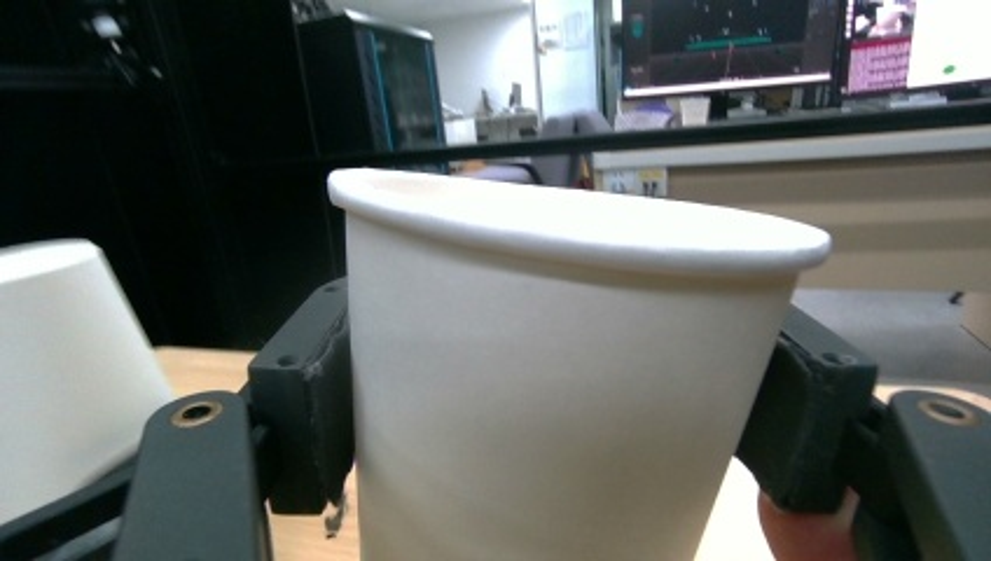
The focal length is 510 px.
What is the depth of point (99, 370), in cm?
17.5
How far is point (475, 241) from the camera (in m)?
0.054
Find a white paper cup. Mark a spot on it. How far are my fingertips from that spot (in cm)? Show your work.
Where the fingertips would meet: at (534, 319), depth ≈ 11.2 cm
White paper cup: at (566, 312), depth ≈ 5.5 cm
Forward = object depth − fingertip depth = 5.5 − 11.2 = -5.7 cm
Right of the fingertips ≈ -0.1 cm
Down from the fingertips ≈ -0.5 cm
Straight-line distance = √(forward² + right² + down²) = √((-5.7)² + (-0.1)² + (-0.5)²) = 5.7 cm
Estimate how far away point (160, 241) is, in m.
1.305
